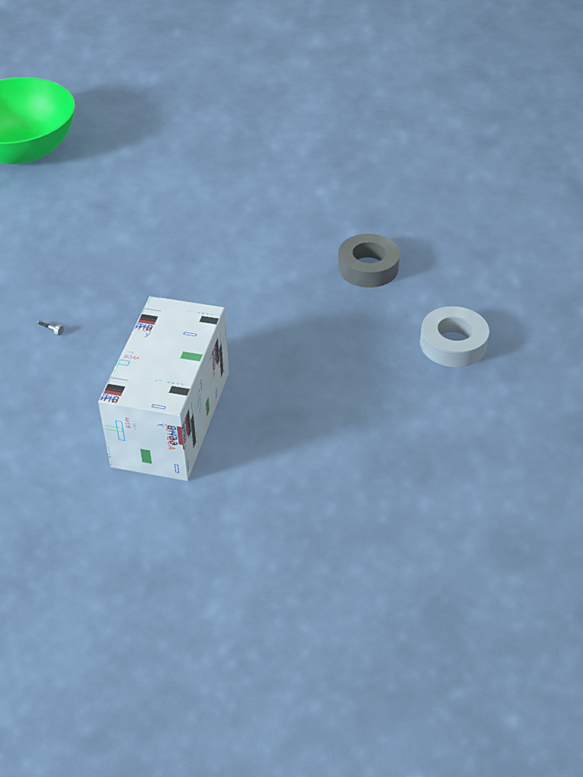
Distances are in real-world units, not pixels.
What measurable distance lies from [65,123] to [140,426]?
0.460m

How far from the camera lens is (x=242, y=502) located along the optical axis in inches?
34.19

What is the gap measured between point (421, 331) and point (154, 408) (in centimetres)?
27.5

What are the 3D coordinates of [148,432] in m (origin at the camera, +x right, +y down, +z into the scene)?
(-0.111, 0.034, 0.851)

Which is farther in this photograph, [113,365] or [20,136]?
[20,136]

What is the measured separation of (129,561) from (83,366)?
0.218 m

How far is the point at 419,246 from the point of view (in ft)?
3.584

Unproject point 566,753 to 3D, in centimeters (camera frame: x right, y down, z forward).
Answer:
(18.1, 24.0, 72.2)

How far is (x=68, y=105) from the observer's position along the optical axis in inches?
47.52

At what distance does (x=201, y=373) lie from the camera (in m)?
0.872

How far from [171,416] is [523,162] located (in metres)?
0.565

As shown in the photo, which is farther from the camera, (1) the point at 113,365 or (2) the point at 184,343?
(1) the point at 113,365

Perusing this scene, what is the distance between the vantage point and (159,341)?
0.884 meters

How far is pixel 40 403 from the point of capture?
94.5 cm

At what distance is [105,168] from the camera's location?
46.83 inches

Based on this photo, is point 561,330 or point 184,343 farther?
point 561,330

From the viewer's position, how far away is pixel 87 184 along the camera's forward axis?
45.99 inches

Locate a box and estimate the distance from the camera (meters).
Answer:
(165,388), 0.847 meters
